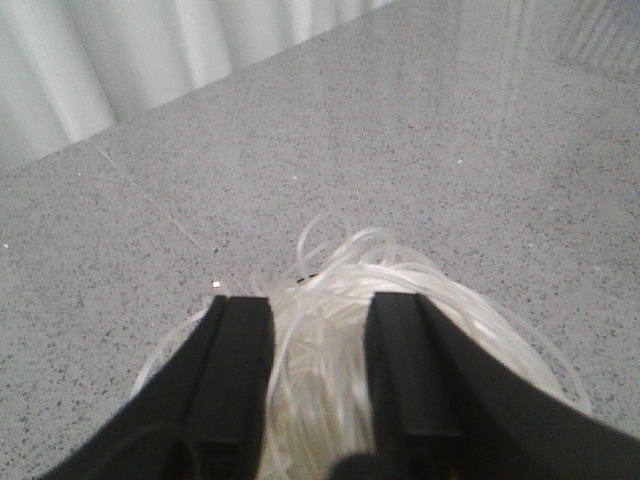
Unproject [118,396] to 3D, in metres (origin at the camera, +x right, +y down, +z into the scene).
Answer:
(-0.101, 0.089, 0.247)

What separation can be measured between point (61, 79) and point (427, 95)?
31.5cm

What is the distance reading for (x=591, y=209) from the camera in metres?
0.317

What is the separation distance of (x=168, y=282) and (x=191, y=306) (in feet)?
0.088

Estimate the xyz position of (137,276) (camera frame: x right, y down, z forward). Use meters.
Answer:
(-0.115, 0.037, 0.309)

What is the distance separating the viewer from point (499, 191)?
0.338m

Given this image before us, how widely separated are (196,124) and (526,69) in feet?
1.019

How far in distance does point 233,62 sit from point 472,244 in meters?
0.340

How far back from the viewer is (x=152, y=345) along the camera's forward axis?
26.9 cm

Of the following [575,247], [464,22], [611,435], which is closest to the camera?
[611,435]

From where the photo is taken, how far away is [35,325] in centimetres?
28.6

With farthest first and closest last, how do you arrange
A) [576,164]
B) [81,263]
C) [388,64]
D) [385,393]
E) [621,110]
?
[388,64]
[621,110]
[576,164]
[81,263]
[385,393]

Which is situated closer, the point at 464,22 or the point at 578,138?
the point at 578,138

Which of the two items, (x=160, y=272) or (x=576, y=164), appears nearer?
(x=160, y=272)

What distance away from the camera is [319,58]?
528 mm

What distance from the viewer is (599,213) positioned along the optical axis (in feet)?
1.027

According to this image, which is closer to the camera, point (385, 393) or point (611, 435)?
point (611, 435)

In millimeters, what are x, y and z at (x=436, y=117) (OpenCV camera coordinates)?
(98, -85, 416)

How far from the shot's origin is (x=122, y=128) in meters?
0.452

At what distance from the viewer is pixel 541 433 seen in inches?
2.57

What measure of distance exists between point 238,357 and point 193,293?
0.215 m

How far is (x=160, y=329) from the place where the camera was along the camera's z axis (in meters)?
0.277

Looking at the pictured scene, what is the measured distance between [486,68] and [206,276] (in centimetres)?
33.6
